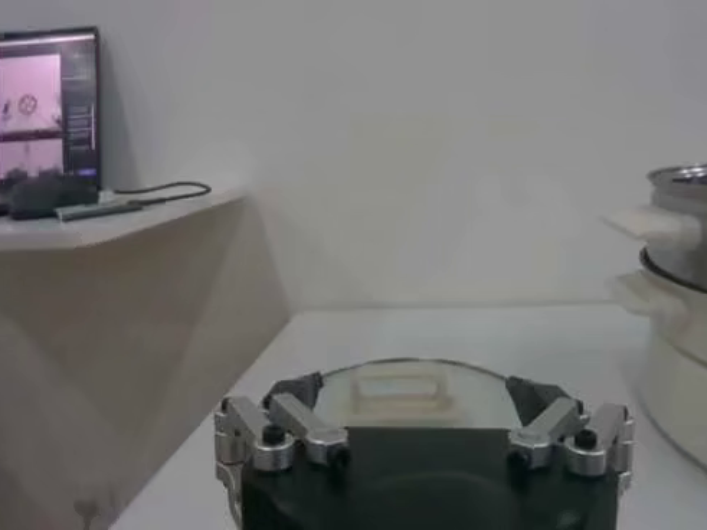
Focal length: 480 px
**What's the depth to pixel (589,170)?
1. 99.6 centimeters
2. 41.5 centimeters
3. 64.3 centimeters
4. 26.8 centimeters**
3

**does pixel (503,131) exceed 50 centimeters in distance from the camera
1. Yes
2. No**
1

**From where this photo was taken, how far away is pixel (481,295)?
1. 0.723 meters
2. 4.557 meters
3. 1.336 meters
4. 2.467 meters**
1

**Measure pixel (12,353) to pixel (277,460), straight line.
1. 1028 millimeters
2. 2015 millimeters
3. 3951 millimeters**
1

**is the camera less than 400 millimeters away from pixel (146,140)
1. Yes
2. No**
2

